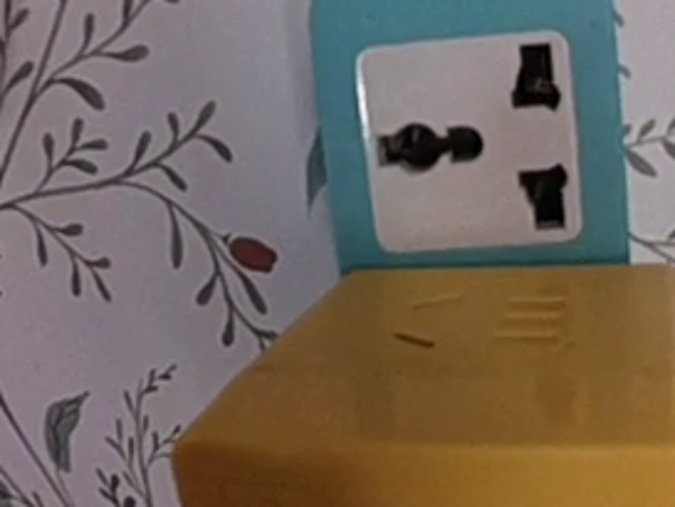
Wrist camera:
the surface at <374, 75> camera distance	13 cm
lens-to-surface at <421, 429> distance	9 cm
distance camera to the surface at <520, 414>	8 cm
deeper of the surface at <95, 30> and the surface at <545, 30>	The surface at <95, 30>
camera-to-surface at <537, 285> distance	12 cm
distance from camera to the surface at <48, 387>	21 cm
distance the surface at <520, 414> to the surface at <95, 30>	13 cm
